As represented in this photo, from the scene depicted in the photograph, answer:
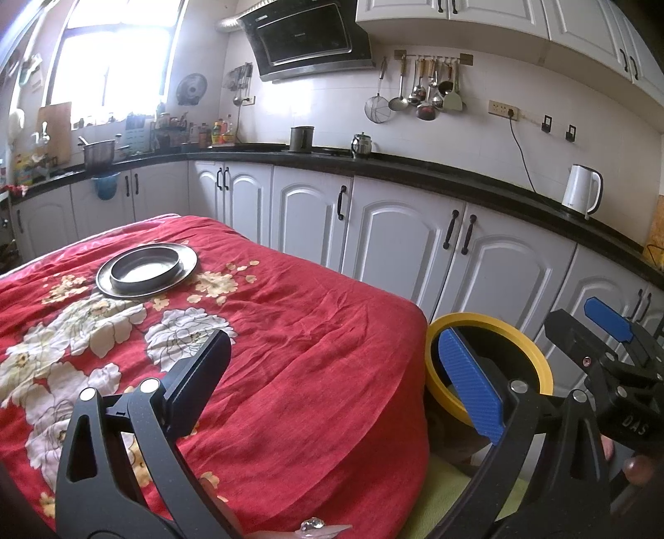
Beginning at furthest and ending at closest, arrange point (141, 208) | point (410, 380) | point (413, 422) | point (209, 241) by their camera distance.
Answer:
point (141, 208) → point (209, 241) → point (410, 380) → point (413, 422)

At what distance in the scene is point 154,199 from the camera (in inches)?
50.78

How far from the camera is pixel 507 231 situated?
0.62 meters

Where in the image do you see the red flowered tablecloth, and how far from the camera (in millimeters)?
(290,339), 290 millimeters

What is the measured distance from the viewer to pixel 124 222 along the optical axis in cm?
114.8

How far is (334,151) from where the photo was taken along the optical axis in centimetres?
133.7

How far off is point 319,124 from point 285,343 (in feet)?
5.01

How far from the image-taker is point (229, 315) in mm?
311

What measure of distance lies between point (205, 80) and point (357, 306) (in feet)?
7.89

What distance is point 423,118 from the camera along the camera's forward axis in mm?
1120

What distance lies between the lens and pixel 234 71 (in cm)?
165.8

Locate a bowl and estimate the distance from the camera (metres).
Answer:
(145, 270), 0.367 metres

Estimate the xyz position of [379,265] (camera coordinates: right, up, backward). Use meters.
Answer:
(0.172, -0.008, -0.915)

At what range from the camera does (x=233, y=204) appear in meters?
1.28

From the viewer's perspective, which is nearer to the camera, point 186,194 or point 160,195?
point 160,195

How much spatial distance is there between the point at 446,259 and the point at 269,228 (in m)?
0.79

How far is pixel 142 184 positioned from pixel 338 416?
1643 mm

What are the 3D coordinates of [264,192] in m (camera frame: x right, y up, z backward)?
(-0.313, 0.329, -1.123)

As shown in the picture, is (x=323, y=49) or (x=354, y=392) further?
(x=323, y=49)
